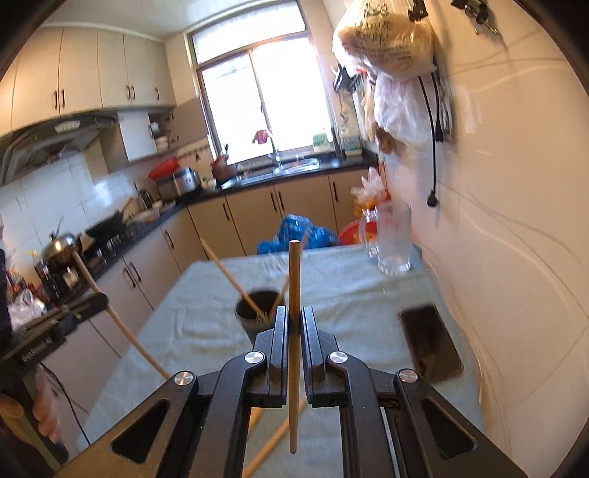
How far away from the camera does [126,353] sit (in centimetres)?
40.9

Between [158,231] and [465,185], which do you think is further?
[158,231]

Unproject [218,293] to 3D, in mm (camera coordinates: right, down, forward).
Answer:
(-189, 104, 568)

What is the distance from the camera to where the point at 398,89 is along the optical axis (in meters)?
0.47

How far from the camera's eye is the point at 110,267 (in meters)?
0.91

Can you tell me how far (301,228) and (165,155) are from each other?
6.225 feet

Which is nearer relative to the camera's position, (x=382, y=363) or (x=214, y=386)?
(x=214, y=386)

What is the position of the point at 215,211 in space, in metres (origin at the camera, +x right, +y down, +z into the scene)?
(-0.567, -0.325, 1.630)

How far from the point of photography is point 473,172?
0.35 m

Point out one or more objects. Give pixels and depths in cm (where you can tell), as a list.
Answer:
- dark grey cylindrical cup (251, 315)
- dark flat phone (431, 342): 30.1 cm
- clear glass mug (392, 239)

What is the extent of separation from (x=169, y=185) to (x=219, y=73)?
1248mm

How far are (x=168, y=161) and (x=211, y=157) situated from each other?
42.9 centimetres

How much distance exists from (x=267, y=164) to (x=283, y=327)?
80.79 inches

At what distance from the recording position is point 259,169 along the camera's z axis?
6.357 ft

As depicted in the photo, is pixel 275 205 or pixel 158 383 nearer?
pixel 158 383

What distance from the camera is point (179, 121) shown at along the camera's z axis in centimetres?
174.9

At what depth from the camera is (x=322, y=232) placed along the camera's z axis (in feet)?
2.84

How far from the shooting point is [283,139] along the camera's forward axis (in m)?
1.87
